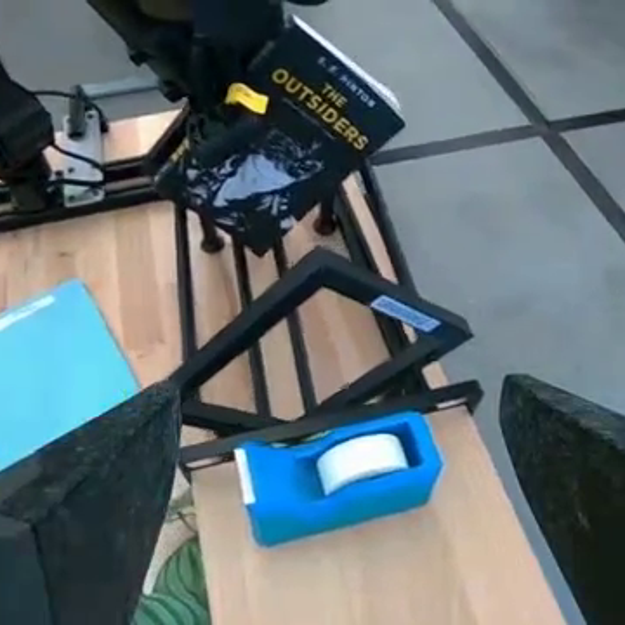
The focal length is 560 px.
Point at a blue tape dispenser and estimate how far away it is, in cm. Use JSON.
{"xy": [322, 485], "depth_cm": 35.0}
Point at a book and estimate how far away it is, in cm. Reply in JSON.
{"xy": [252, 171], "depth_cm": 54.4}
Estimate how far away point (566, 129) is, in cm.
207.8
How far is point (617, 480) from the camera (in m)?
0.073
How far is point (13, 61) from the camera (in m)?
2.432
